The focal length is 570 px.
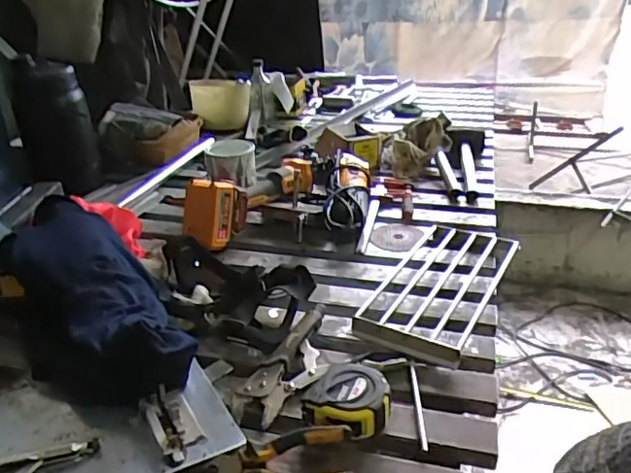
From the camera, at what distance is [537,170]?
9.119 feet

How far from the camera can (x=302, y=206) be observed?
1067 millimetres

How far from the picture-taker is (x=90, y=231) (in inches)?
31.69

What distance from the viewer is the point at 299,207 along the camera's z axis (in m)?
1.070

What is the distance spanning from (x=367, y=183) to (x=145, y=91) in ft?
2.228

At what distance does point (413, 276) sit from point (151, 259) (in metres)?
0.435

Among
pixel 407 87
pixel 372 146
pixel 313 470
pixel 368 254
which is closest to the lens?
pixel 313 470

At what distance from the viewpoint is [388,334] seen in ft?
2.424

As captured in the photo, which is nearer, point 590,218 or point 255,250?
point 255,250

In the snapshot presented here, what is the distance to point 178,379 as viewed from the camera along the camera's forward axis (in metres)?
0.667

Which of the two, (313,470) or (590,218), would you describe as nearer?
(313,470)

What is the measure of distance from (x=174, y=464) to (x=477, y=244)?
61.0 cm

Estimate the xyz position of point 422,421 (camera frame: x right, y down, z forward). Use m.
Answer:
(0.119, 0.206, 0.638)

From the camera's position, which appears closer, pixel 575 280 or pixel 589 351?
pixel 589 351

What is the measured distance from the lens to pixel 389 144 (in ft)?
4.304

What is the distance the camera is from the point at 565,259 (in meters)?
2.266

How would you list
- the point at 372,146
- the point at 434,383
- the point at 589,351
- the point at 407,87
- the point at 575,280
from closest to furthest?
1. the point at 434,383
2. the point at 372,146
3. the point at 407,87
4. the point at 589,351
5. the point at 575,280

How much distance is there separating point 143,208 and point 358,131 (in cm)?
51.1

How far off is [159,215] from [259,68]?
0.638 m

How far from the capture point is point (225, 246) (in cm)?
98.0

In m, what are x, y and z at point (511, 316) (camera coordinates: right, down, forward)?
(0.759, 0.308, 2.209)

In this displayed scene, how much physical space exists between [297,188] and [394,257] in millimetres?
239

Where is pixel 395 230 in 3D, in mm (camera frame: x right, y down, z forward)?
(144, -11, 1030)
